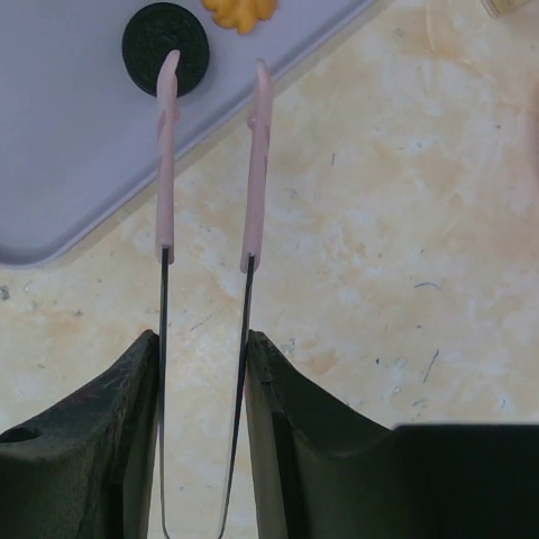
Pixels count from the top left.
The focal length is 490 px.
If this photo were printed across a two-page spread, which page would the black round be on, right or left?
left
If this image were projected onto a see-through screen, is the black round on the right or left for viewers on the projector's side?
left
